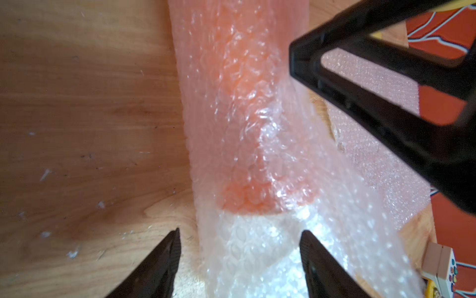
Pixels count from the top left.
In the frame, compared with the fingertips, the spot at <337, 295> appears lower.
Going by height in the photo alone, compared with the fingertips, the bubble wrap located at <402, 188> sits higher.
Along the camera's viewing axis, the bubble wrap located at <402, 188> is 339 millimetres out.
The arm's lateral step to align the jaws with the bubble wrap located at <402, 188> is 332 millimetres to the right.
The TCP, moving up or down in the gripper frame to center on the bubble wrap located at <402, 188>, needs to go 140 millimetres down.
